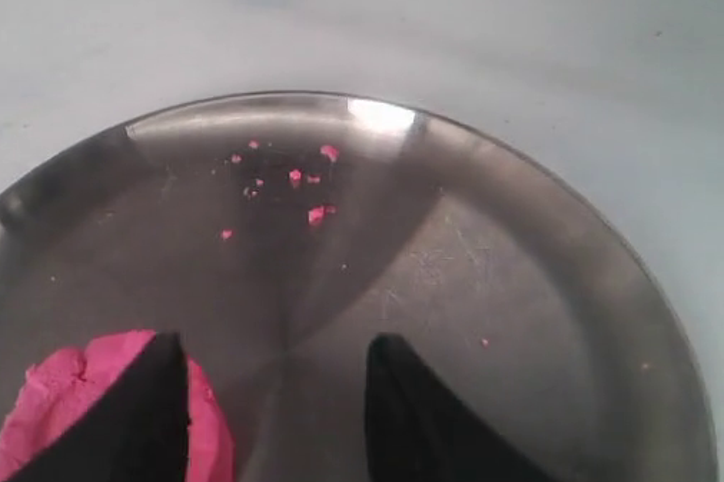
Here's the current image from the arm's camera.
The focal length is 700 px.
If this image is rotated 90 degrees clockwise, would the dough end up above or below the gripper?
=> above
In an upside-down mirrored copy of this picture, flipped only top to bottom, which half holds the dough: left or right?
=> left
